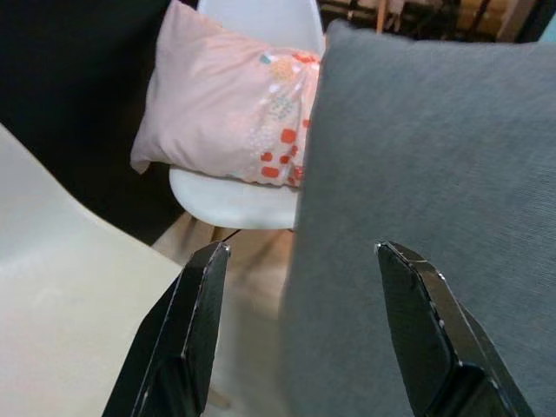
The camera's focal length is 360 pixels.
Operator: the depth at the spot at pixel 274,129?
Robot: Depth: 69.7 cm.
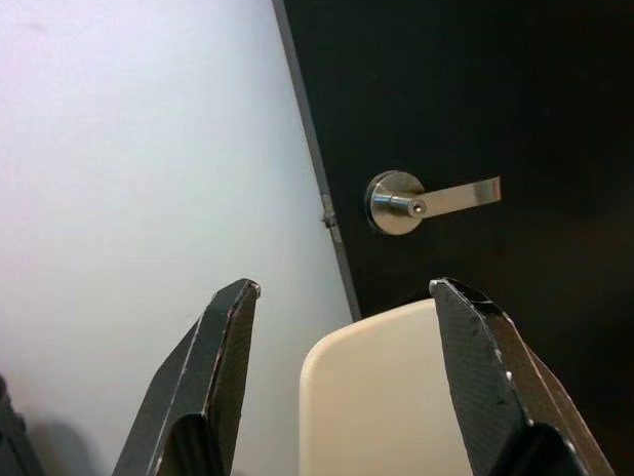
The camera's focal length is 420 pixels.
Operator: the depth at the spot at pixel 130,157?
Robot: Depth: 43.2 cm.
